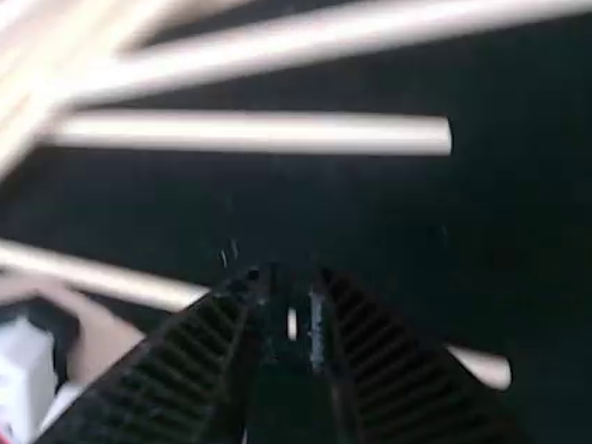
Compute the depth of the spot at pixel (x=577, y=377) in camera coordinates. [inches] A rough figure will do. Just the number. 7
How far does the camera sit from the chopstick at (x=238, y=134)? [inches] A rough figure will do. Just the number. 6
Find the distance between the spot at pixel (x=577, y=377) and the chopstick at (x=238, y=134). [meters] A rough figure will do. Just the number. 0.11
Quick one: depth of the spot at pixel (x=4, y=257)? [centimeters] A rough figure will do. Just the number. 17
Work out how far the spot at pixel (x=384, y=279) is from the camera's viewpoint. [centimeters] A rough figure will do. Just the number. 16
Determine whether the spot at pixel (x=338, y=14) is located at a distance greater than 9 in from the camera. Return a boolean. False
